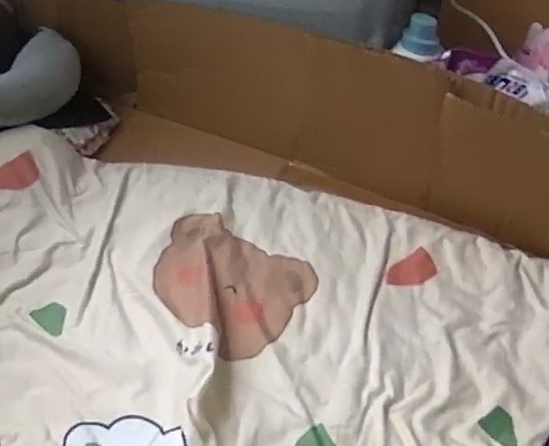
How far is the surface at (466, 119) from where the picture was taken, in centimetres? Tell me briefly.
In camera coordinates, the surface at (466, 119) has a depth of 73.1 cm.

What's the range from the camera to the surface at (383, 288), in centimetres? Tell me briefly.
From where the picture was taken, the surface at (383, 288) is about 74.6 cm away.

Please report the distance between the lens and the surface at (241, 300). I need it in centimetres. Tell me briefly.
The surface at (241, 300) sits 71.1 cm from the camera.

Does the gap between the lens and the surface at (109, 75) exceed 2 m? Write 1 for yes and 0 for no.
0

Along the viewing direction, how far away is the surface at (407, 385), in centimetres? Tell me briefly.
From where the picture was taken, the surface at (407, 385) is about 64.7 cm away.

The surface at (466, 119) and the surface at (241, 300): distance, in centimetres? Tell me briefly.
The surface at (241, 300) lies at a distance from the surface at (466, 119) of about 36.1 cm.

